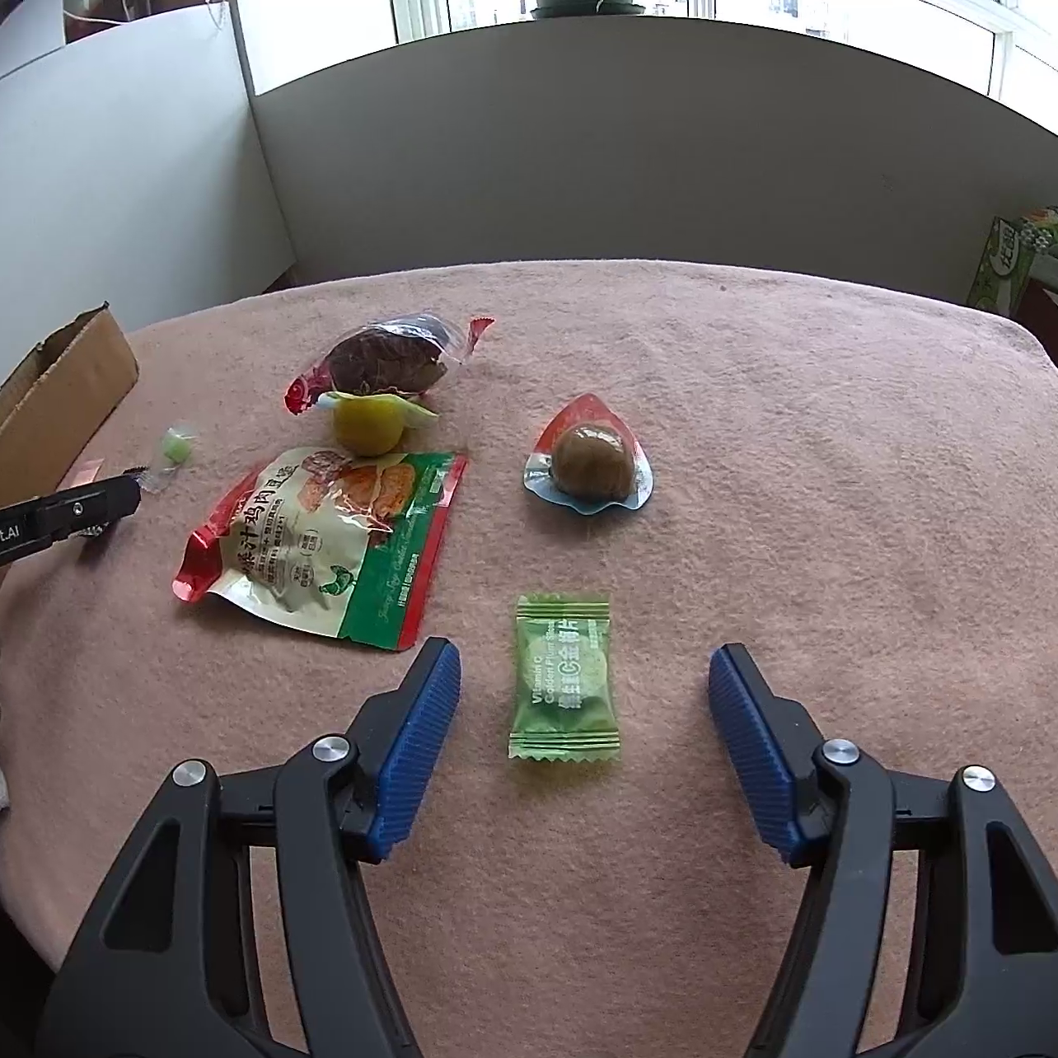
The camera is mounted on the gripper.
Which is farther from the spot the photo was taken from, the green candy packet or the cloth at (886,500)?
It would be the cloth.

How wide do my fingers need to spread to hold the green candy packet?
It measures about 2.2 centimeters.

